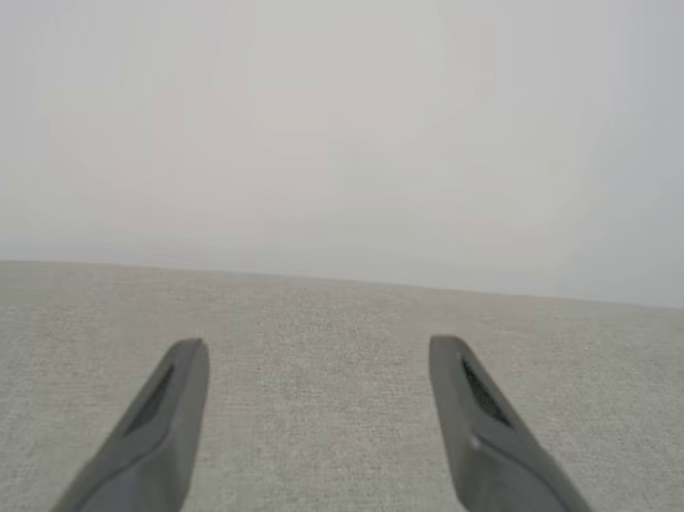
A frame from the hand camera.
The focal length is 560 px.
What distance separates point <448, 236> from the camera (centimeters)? 60.6
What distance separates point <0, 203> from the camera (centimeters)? 51.5
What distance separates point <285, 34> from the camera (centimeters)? 47.7
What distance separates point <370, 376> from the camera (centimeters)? 31.1
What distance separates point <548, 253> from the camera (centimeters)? 63.8
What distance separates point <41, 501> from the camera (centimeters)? 22.4
